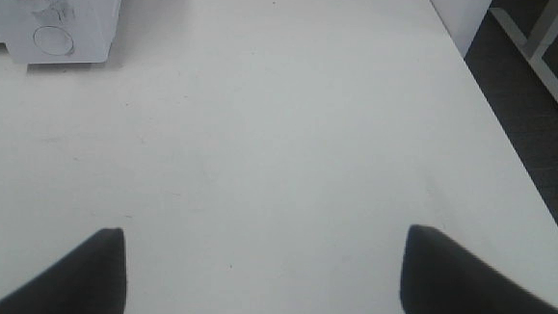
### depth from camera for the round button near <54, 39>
It's about 47.3 centimeters away.

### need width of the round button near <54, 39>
Around 3.6 centimeters across.

